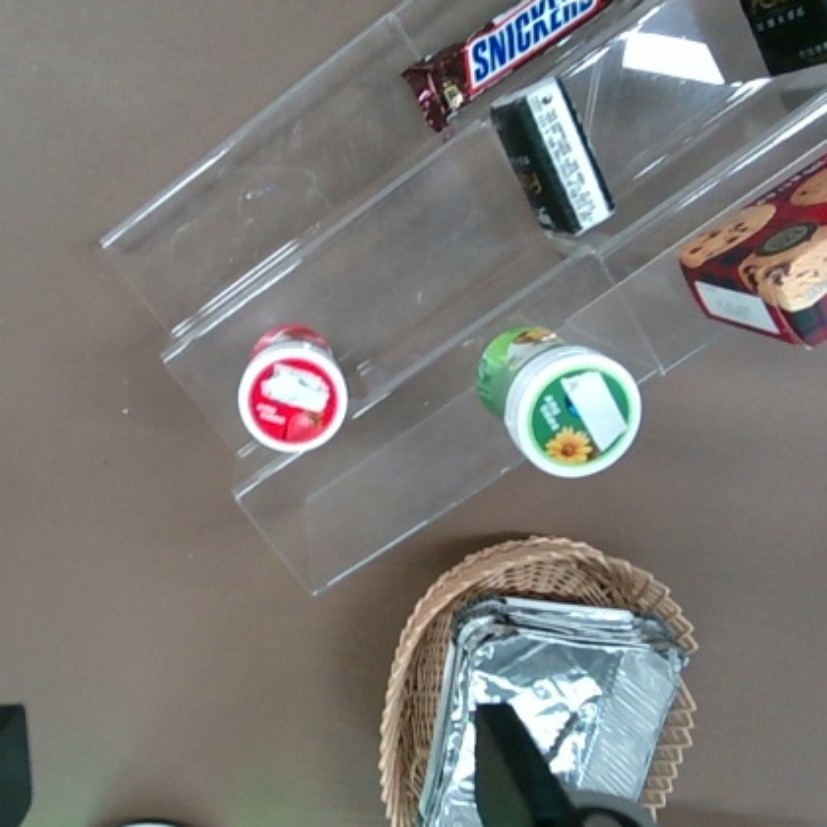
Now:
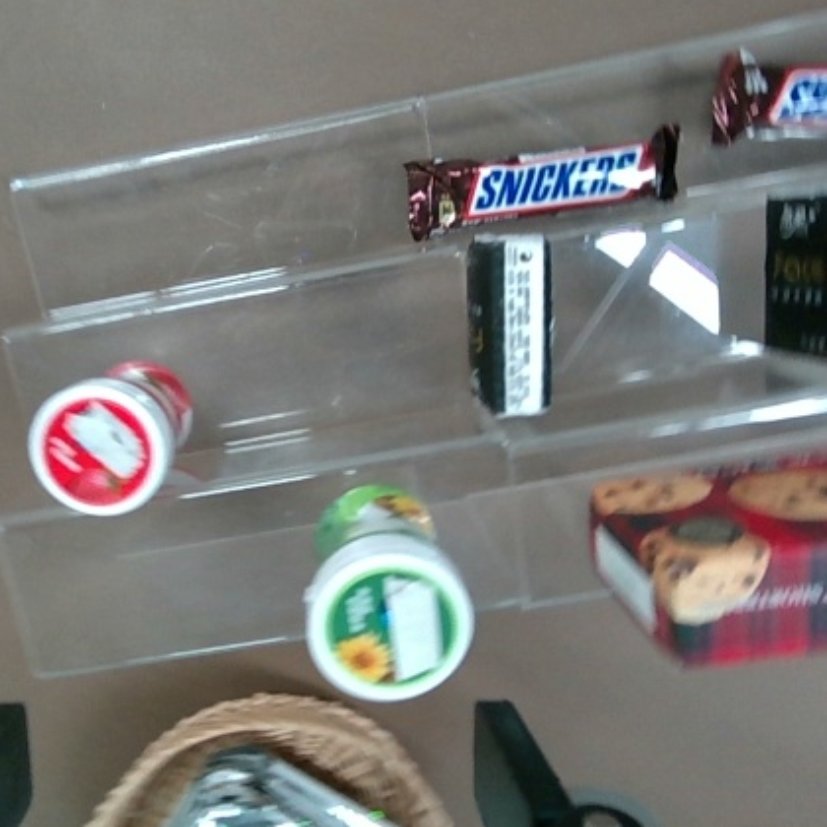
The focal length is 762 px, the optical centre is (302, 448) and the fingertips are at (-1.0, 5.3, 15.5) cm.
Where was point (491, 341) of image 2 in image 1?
[546, 178]
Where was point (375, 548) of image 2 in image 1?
[540, 365]
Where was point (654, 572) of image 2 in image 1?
[759, 285]
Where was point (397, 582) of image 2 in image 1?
[570, 380]
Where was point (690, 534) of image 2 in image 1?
[774, 246]
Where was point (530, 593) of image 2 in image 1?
[661, 361]
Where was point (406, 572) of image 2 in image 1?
[572, 370]
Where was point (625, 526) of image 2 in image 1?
[719, 265]
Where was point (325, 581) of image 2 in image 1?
[517, 405]
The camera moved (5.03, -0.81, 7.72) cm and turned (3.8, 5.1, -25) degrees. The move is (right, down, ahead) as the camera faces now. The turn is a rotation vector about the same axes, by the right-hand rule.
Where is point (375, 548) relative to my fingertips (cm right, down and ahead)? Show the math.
Match in image 1: (540, 365)
Lens distortion: small
Corrected for the turn = (540, 365) rotated by (-3.8, -5.1, 25) degrees = (471, 507)
Parallax in x = 471 - 375 = 96 px
Pixels from centre = 471 - 302 = 169 px
Depth = (focal length * move right - pixels from centre * move ahead) / parallax = (762 * 5.03 - 169 * 7.72) / 96 = (3832.86 - 1304.68) / 96 = 2528.18 / 96 = 26.3 cm
Right of the camera = (x - centre x) * depth / focal length = (375 - 302) * 26.3 / 762 = 2.5 cm
Down from the camera = (y - centre y) * depth / focal length = (548 - 448) * 26.3 / 762 = 3.5 cm
From the fingertips = (right, down, depth) - fingertips = (2.5, 3.5, 26.3) - (-1.0, 5.3, 15.5) = (3.5, -1.8, 10.8) cm
Between the fingers? no
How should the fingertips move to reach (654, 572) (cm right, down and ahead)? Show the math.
Match in image 1: (759, 285)
Lens distortion: small
Corrected for the turn = (759, 285) rotated by (-3.8, -5.1, 25) degrees = (685, 525)
Parallax in y = 525 - 572 = -47 px
Pixels from centre = 525 - 448 = 77 px
Depth = (focal length * move down - pixels from centre * move ahead) / parallax = (762 * (-0.81) - 77 * 7.72) / (-47) = (-617.22 - 594.44) / (-47) = -1211.66 / (-47) = 25.8 cm
Right of the camera = (x - centre x) * depth / focal length = (654 - 302) * 25.8 / 762 = 11.9 cm
Down from the camera = (y - centre y) * depth / focal length = (572 - 448) * 25.8 / 762 = 4.2 cm
From the fingertips = (right, down, depth) - fingertips = (11.9, 4.2, 25.8) - (-1.0, 5.3, 15.5) = (12.9, -1.1, 10.3) cm
Between the fingers? no
